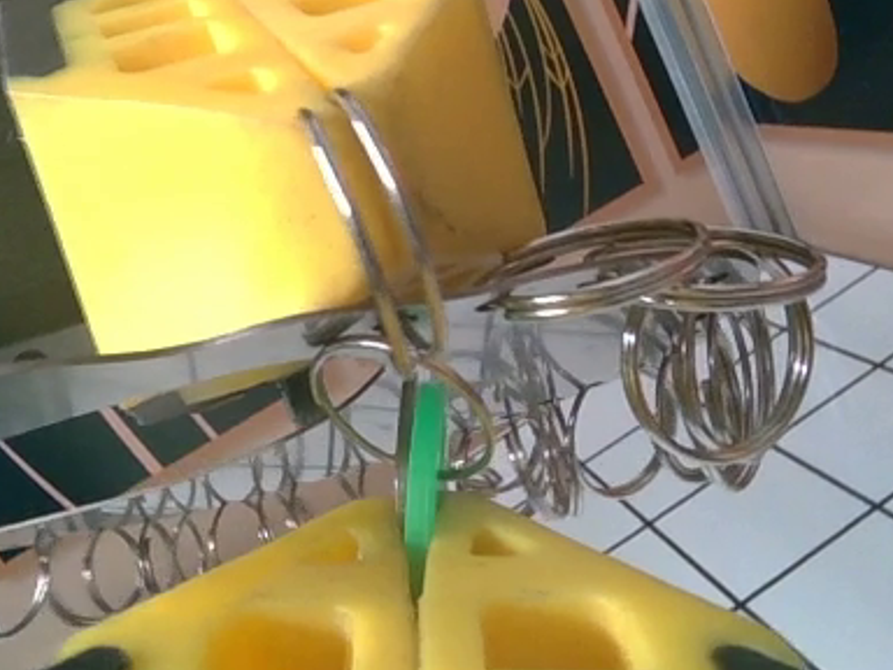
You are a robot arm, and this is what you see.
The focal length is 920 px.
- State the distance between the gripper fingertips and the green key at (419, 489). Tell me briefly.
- Measured from the fingertips, the green key at (419, 489) is 14 mm away.
